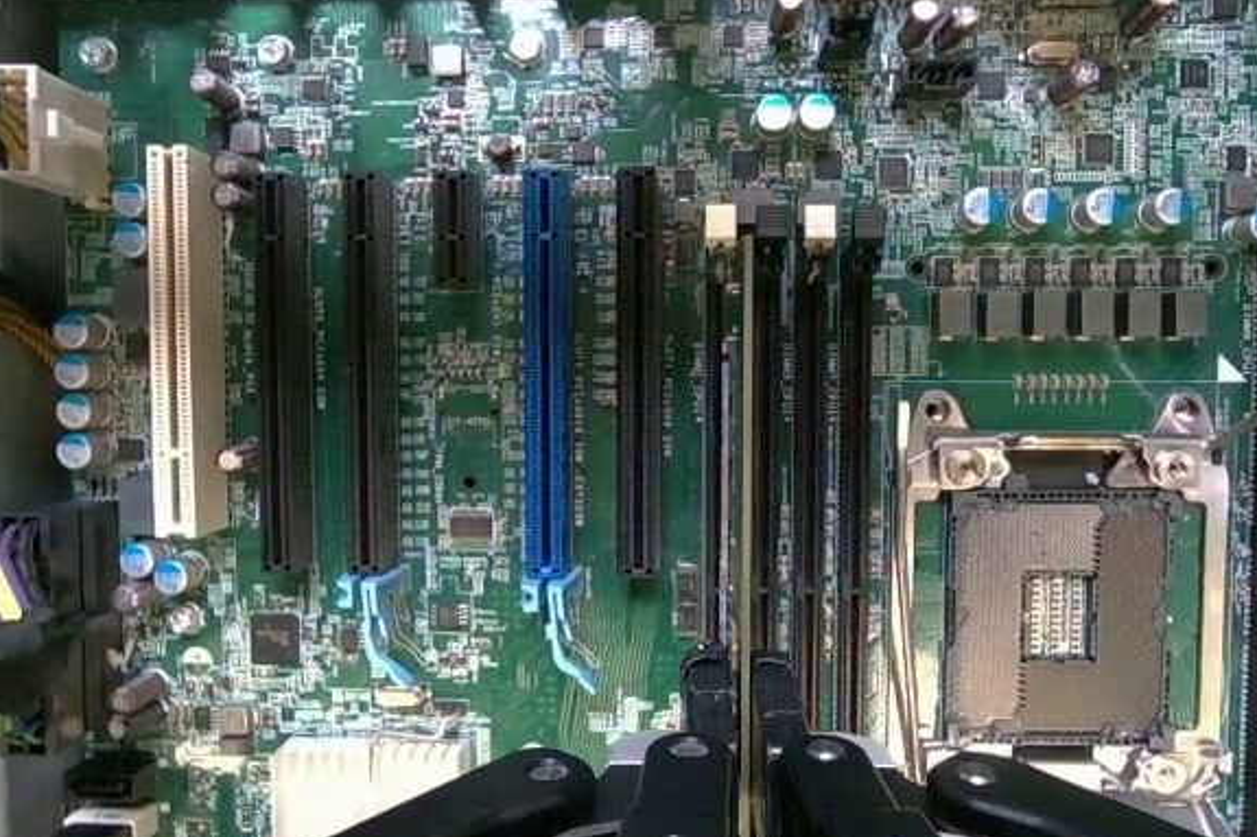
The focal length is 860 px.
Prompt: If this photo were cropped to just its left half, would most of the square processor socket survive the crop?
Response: no

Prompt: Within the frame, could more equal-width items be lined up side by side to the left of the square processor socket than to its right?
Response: yes

